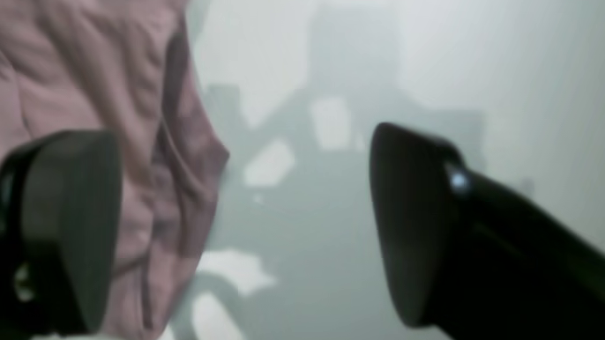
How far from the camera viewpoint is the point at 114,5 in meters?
0.23

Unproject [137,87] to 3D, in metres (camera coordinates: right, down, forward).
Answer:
(-0.080, -0.040, 0.225)

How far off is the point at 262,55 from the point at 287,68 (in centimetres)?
1.4

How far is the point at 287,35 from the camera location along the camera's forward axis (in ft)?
0.79

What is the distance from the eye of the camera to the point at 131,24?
0.23m

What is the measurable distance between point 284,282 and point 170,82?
0.369 ft

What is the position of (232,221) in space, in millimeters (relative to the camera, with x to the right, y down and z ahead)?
(-35, 25, 235)

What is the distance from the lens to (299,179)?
0.24m

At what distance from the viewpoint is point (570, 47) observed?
0.26m

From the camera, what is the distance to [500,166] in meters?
0.25

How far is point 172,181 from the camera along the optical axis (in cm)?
23.1

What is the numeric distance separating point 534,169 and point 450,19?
8.3 cm

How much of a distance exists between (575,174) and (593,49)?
0.204ft

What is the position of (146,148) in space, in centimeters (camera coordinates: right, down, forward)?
(-7.5, -1.0, 22.5)

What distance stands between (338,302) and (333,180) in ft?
0.20

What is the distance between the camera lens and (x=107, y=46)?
227 mm

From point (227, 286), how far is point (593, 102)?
199 millimetres

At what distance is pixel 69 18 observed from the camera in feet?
0.75
